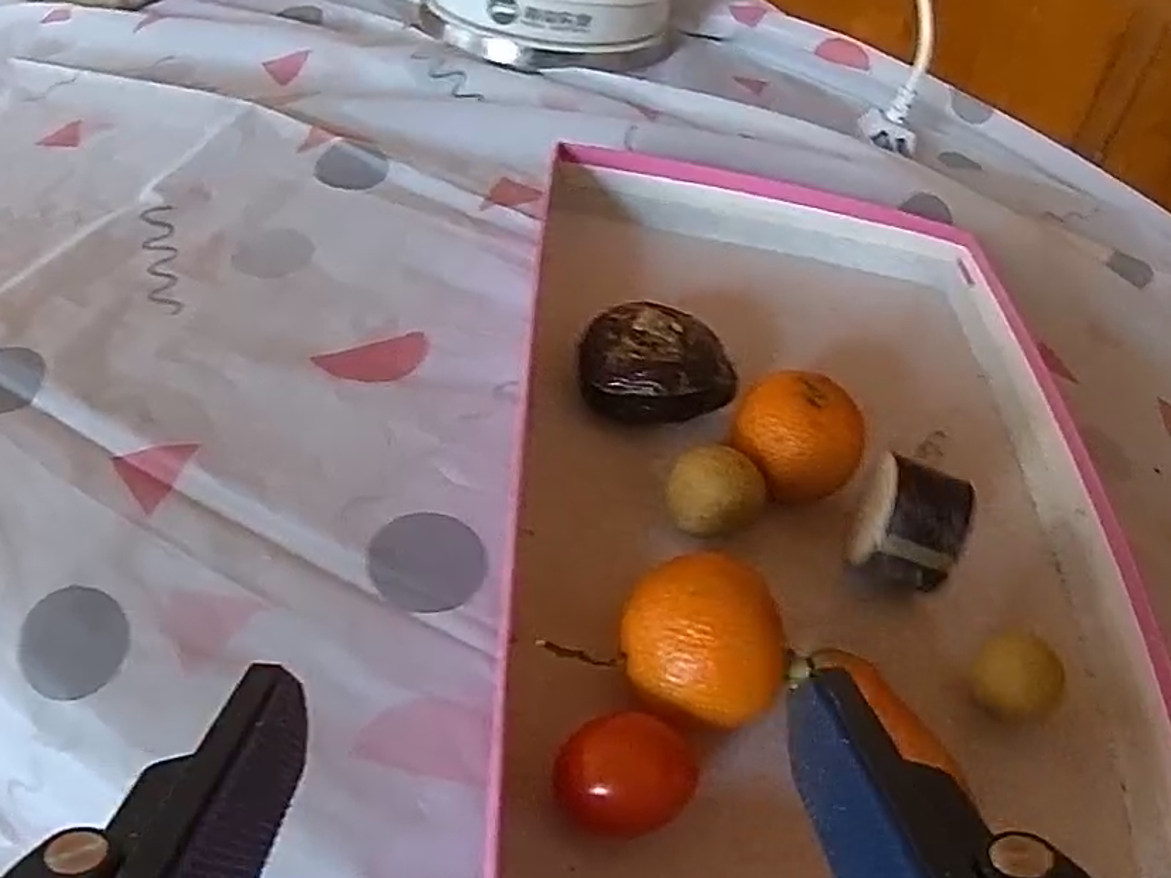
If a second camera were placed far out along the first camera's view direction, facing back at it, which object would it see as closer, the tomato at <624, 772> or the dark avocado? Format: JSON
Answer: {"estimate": "the dark avocado"}
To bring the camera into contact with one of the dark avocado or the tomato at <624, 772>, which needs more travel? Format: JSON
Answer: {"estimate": "the dark avocado"}
